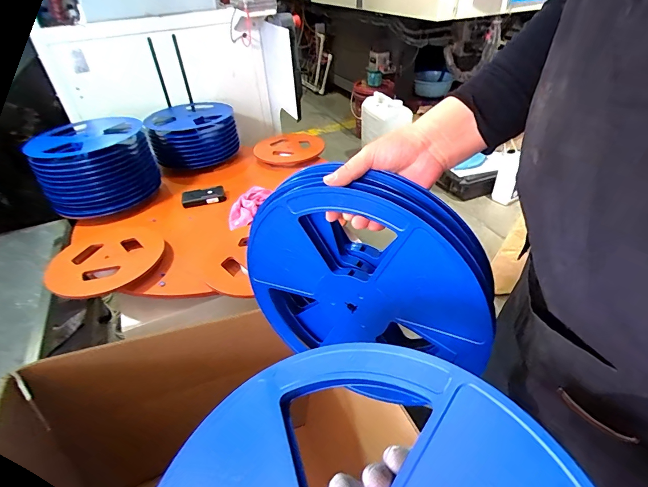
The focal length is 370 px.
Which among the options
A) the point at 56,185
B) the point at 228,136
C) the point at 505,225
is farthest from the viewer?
the point at 505,225

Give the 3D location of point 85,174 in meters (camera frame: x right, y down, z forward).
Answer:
(-0.673, -0.194, 1.041)

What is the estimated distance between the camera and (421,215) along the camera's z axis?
0.378 metres

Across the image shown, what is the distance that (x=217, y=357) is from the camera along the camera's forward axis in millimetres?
758

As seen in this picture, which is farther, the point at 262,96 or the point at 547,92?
the point at 262,96

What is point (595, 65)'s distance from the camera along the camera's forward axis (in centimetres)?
17.5

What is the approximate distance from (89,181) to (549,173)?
1.166 metres

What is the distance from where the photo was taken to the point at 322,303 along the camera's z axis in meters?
0.498

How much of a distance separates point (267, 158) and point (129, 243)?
0.576 m

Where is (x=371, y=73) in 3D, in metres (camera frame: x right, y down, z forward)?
(0.306, -1.090, 2.372)

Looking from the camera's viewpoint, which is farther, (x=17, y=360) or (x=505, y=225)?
(x=505, y=225)

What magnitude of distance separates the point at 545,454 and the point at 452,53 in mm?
2573

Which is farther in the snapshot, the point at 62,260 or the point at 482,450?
the point at 62,260

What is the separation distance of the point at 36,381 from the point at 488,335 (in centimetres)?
71.2

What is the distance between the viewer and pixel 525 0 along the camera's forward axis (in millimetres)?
1877

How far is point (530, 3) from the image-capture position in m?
1.899

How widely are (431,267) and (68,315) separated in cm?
146.1

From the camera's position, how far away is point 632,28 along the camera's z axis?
0.144 metres

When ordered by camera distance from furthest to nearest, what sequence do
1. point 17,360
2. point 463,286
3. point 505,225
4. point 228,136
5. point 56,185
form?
point 505,225, point 228,136, point 56,185, point 17,360, point 463,286

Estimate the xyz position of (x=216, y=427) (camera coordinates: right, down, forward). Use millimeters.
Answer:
(-92, 157, 314)

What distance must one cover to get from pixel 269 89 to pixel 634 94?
1551 millimetres

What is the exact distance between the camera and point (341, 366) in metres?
0.307

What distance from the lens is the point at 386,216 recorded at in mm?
379
